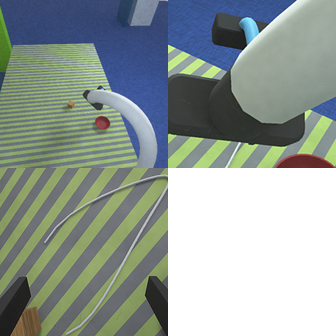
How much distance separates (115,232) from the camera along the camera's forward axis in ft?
0.70

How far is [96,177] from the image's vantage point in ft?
0.74

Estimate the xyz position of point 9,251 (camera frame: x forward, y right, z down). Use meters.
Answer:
(0.272, -0.143, 0.000)

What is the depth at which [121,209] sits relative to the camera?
0.21 meters

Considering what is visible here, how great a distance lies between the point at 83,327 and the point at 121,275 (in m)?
0.10

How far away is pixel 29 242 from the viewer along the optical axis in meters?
0.26

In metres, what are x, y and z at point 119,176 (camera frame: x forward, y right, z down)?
(0.216, 0.056, -0.120)

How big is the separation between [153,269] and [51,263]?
165 mm

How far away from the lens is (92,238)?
0.733ft

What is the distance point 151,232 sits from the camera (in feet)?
0.65

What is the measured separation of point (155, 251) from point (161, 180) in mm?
106

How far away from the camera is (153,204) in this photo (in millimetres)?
198

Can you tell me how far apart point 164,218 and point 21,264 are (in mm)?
253

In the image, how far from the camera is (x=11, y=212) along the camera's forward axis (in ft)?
0.91

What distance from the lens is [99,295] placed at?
21.5 centimetres

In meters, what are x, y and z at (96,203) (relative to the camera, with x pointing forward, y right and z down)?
(0.224, 0.021, -0.080)
